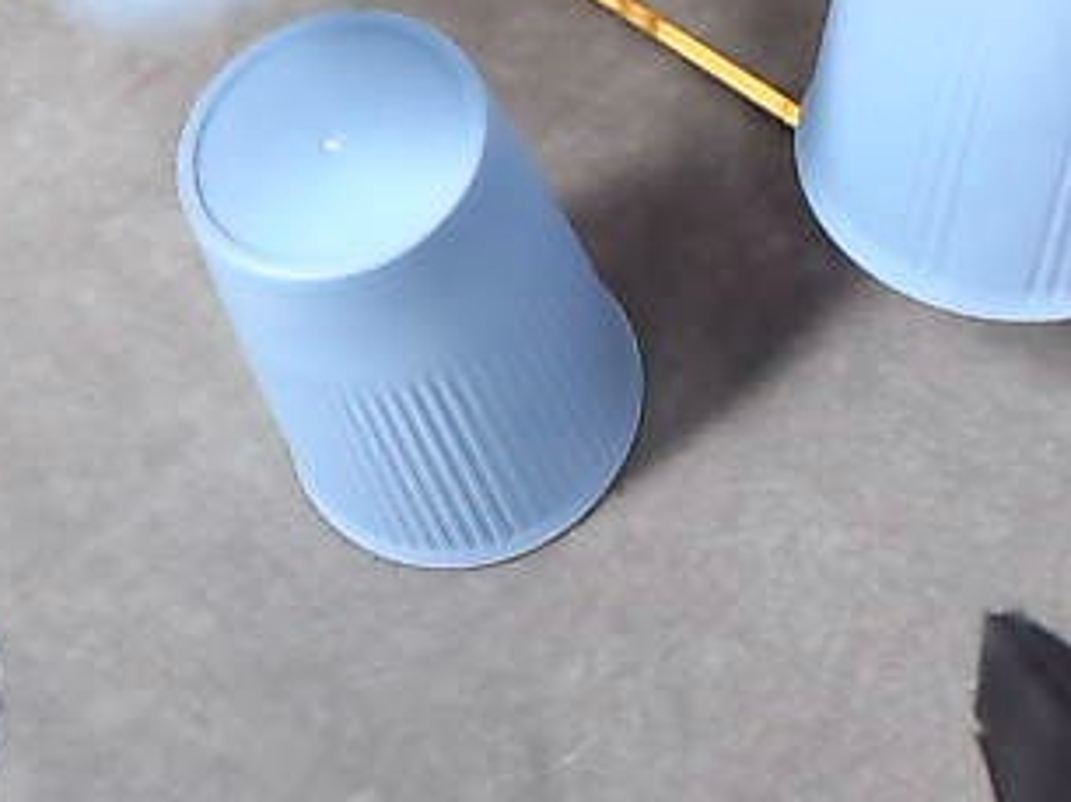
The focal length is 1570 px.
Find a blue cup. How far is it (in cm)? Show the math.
Pixel: (439, 348)
Edge pixels: (255, 366), (558, 214)
Span in the image = √((558 - 255)² + (366 - 214)²) = 339 px
True span ≈ 6.3 cm
Depth = focal length · true span / span in the image = 1570 · 6.3 / 339 = 29.2 cm
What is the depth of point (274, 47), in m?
0.282
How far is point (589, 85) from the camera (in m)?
0.396
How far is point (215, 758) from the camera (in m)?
0.334
